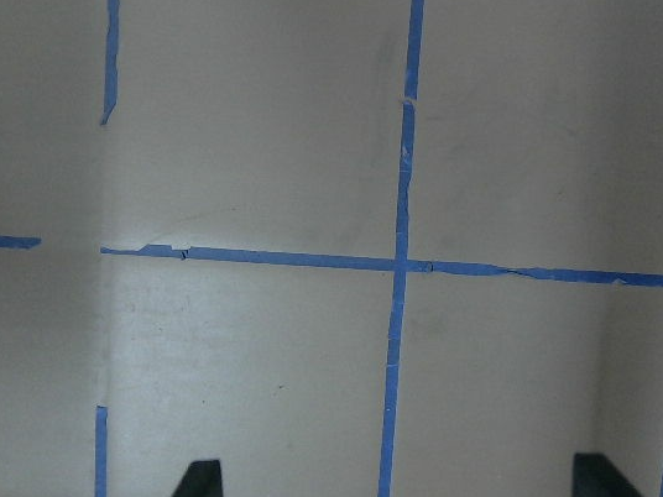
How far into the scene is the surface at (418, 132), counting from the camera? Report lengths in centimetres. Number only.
46.3
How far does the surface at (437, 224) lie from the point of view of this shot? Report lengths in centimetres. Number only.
46.7
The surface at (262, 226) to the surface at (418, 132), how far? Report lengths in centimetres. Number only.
14.8
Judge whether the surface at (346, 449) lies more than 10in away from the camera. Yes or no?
Yes
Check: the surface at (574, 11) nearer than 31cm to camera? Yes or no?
No
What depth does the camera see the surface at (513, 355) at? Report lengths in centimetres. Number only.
47.0
